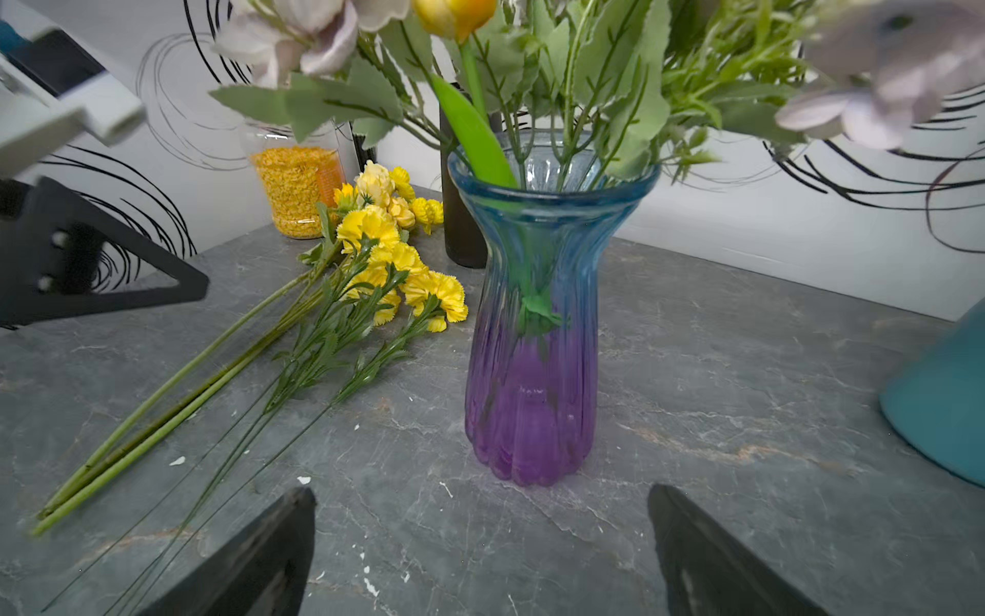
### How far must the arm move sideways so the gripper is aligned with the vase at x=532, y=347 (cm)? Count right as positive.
+2.8

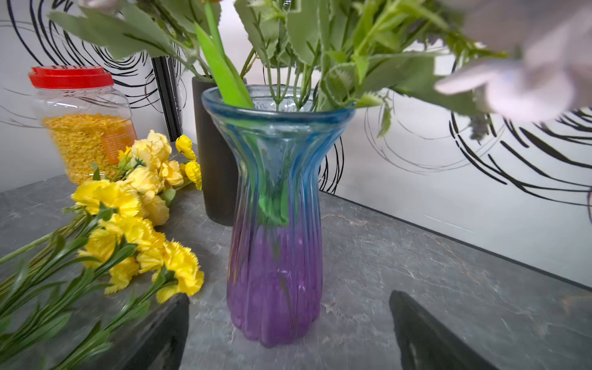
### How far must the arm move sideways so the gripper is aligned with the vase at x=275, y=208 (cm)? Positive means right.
-1.2

